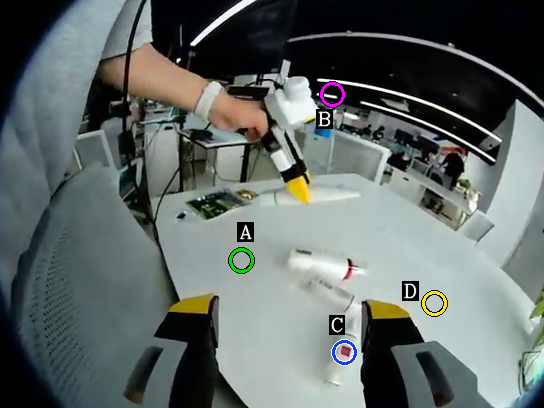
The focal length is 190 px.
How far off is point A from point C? 246 mm
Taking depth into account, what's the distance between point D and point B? 5582 mm
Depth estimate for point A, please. 356 mm
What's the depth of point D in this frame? 285 mm
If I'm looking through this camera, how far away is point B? 4571 mm
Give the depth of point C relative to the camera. 183 mm
